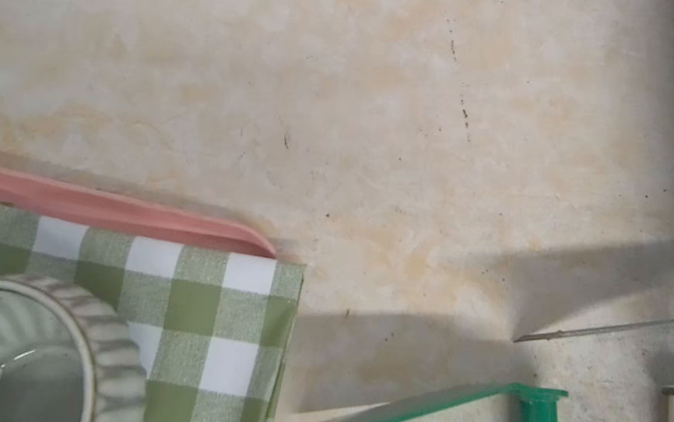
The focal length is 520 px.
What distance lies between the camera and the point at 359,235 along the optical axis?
315mm

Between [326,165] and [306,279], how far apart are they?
6.7 centimetres

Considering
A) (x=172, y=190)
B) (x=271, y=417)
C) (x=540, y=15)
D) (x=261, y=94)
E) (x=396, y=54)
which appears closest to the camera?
(x=271, y=417)

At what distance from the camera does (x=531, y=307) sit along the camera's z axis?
0.317m

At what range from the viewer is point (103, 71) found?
1.058 ft

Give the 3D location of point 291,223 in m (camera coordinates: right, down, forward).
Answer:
(-0.025, 0.006, 0.311)

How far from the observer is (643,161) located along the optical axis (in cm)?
36.1

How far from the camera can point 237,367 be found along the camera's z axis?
0.891 feet

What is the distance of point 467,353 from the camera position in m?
0.303

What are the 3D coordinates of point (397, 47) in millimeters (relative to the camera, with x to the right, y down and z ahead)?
(45, -109, 360)

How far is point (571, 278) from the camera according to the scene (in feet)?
1.072

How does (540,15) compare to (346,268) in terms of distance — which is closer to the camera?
(346,268)

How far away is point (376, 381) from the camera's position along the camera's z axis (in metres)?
0.292

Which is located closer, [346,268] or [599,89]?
[346,268]

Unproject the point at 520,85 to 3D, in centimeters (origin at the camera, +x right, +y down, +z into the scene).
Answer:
(13.5, -8.6, 36.6)

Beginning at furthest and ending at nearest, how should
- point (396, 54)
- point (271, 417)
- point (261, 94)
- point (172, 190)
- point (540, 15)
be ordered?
point (540, 15) > point (396, 54) > point (261, 94) > point (172, 190) > point (271, 417)

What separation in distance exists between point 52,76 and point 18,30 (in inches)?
1.48

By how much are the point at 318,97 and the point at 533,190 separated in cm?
15.3

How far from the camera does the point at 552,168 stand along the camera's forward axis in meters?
0.348

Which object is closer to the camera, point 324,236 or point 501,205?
point 324,236

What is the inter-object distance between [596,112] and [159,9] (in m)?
0.314

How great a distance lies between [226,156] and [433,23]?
17.7 cm

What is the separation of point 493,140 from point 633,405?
17.0 cm
